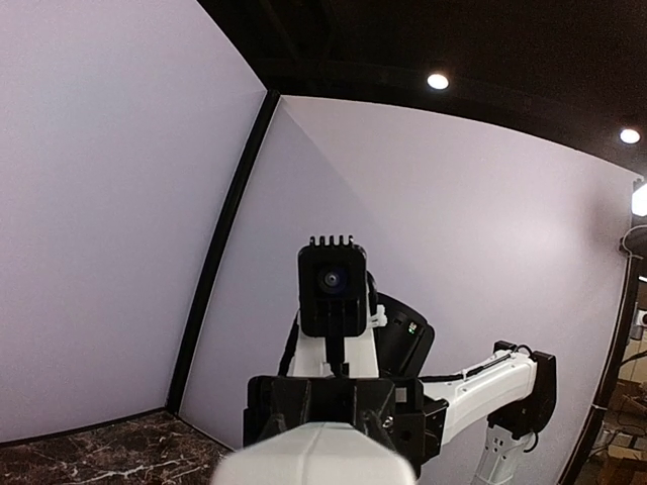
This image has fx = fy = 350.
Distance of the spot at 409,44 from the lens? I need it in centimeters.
217.0 centimeters
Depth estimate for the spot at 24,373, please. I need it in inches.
17.0 inches
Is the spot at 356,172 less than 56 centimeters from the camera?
no
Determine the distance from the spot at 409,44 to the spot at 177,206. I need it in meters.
2.210 meters
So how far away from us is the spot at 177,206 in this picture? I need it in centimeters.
74.4 centimeters
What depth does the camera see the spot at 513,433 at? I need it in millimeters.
374 millimeters
